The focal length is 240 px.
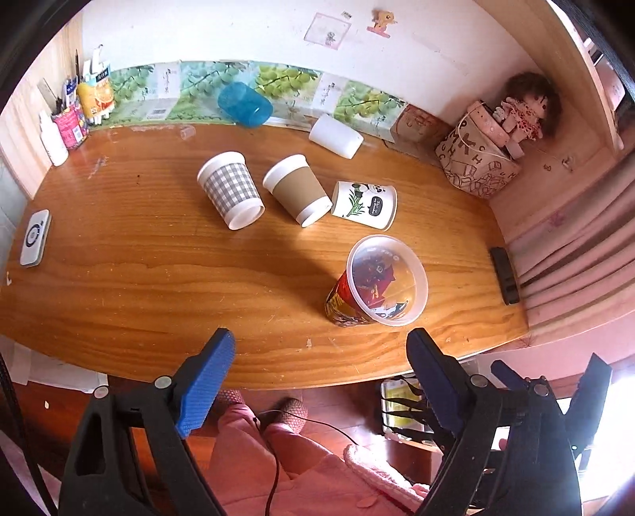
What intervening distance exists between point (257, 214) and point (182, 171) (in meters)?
0.15

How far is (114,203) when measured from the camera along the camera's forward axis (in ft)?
0.86

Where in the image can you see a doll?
(527, 114)

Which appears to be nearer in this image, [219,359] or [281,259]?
[219,359]

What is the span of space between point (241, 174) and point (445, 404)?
29.8 centimetres

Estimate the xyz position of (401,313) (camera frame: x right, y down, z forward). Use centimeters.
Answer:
(8.4, 4.9, 23.3)

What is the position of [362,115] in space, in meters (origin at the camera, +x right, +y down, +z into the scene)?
(0.107, -0.363, 0.504)

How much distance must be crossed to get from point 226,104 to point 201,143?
9.8 centimetres

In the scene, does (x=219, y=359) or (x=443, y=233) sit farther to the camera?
(x=443, y=233)

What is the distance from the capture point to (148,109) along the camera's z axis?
350 millimetres

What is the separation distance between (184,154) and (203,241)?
176mm

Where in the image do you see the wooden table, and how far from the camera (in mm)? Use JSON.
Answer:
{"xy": [139, 270], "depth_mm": 247}

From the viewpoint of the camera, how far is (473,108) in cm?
42.0

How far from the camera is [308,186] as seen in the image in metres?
0.30

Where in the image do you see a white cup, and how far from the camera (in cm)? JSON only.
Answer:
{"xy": [335, 135], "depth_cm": 39.4}

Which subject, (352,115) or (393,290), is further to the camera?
(352,115)

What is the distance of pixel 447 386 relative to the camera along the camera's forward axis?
70mm

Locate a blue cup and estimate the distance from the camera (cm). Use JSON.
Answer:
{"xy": [244, 105], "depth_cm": 35.7}

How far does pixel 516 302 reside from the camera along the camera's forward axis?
1.456 ft

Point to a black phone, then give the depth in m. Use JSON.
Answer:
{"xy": [504, 274], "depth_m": 0.463}

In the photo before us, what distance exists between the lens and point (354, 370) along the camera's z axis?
0.28 meters

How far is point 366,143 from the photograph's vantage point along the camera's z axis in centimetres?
48.7
